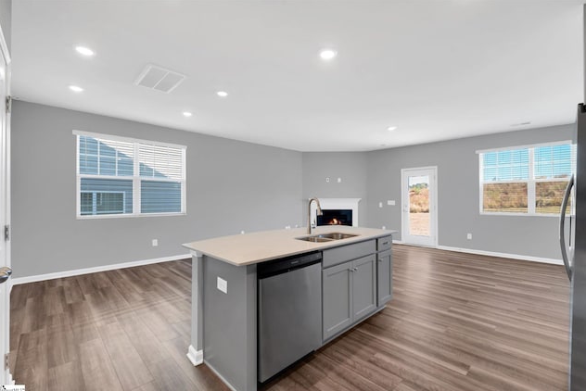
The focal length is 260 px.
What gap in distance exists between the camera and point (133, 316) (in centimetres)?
281

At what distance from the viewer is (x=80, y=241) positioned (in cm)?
422

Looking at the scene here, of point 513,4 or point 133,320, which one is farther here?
point 133,320

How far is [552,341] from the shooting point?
2289 mm

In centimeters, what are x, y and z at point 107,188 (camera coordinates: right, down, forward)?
(-322, -12, 454)

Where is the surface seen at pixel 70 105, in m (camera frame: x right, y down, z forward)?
(-3.36, -1.37, 3.97)

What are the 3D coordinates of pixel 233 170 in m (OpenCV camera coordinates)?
(-1.42, -0.58, 6.21)

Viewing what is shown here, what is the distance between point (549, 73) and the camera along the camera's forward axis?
9.32 ft

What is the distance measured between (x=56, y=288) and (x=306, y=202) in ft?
18.8

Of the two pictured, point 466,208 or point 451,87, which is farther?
point 466,208

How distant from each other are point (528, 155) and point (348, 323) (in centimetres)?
550

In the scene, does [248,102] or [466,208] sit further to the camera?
[466,208]

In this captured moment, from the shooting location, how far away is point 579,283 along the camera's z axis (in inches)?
56.0

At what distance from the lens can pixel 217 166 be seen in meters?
5.93

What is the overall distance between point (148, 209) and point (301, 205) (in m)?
4.16

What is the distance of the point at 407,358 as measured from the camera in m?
2.07

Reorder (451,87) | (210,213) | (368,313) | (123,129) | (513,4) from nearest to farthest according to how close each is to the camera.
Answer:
(513,4), (368,313), (451,87), (123,129), (210,213)

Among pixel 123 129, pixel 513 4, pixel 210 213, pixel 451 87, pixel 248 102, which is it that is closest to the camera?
pixel 513 4

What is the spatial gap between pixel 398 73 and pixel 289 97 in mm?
1409

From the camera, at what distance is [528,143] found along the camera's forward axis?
17.1 feet

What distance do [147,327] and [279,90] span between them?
303 cm

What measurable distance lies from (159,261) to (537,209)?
7446 millimetres

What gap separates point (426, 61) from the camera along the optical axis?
2.61m
